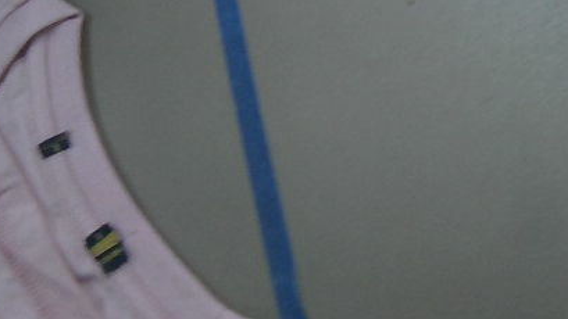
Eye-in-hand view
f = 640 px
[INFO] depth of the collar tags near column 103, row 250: 24.4 centimetres
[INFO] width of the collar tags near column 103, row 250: 1.3 centimetres
